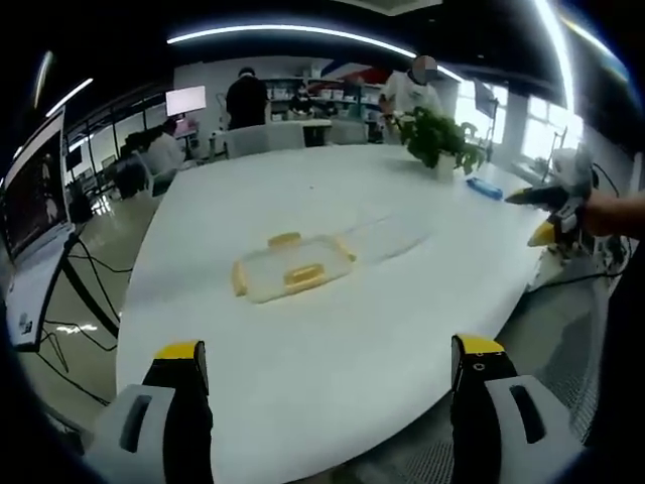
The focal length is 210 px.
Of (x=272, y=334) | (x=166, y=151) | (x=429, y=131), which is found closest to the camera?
(x=272, y=334)

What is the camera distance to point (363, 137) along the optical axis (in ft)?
8.72

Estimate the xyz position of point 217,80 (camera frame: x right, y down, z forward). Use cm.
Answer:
(-238.4, -345.1, 311.4)

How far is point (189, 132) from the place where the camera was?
215.4 centimetres

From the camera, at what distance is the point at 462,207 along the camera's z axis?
581 mm

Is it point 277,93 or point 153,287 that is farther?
point 277,93

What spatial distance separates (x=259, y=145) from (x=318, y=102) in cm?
443.4

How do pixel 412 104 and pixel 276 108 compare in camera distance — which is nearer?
pixel 412 104

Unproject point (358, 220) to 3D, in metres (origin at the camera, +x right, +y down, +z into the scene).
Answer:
(0.067, -0.048, 0.479)

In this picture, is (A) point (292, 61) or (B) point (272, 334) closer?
(B) point (272, 334)

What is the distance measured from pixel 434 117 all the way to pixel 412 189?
392mm

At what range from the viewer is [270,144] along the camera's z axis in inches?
42.13

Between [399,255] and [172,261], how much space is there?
0.45 metres

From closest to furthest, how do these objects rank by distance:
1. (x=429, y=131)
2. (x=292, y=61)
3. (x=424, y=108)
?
(x=429, y=131) < (x=424, y=108) < (x=292, y=61)

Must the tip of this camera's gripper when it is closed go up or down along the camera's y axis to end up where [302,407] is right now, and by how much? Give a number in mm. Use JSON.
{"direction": "down", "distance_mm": 124}

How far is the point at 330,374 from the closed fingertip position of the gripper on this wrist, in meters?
0.13

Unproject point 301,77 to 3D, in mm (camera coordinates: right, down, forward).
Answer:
(-661, -4049, 4092)

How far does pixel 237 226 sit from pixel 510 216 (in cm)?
88.3

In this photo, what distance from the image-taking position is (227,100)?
5.844 feet

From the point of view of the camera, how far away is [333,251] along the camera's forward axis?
38.1cm

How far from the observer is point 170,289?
288 millimetres

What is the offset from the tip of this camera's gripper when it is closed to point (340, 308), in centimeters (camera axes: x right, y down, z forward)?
(1.8, 4.1, 16.3)

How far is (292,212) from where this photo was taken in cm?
50.2

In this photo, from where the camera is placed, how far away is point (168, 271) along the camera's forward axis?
32.2cm

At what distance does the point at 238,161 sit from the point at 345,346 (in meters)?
0.98

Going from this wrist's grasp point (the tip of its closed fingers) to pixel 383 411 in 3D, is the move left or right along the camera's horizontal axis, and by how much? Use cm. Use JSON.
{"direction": "right", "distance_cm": 6.1}

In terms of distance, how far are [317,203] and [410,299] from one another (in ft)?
1.13
